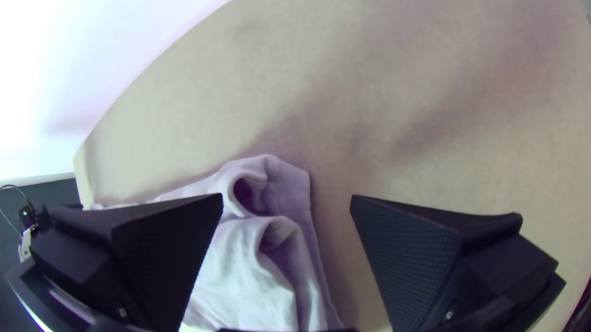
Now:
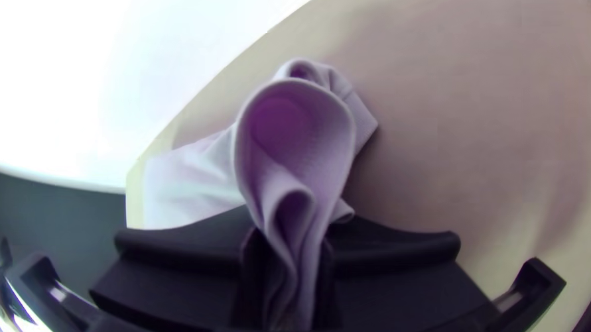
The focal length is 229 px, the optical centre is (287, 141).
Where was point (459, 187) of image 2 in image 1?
[304, 154]
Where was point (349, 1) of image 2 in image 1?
[243, 17]
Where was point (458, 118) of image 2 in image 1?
[303, 111]
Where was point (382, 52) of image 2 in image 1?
[260, 63]
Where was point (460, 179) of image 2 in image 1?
[305, 149]
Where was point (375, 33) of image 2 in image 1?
[257, 48]
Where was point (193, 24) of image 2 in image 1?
[127, 30]
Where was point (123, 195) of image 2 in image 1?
[72, 178]
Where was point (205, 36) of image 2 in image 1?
[138, 38]
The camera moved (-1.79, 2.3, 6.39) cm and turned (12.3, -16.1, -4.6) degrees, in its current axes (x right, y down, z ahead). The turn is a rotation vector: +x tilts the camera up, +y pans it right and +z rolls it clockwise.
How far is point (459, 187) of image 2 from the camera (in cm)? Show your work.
Same point in image 1: (304, 154)
Lens distortion: too large to triangulate
Depth ≈ 6.9 cm
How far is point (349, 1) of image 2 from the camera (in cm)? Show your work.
Same point in image 1: (243, 17)
Lens distortion: too large to triangulate
Depth ≈ 11.7 cm
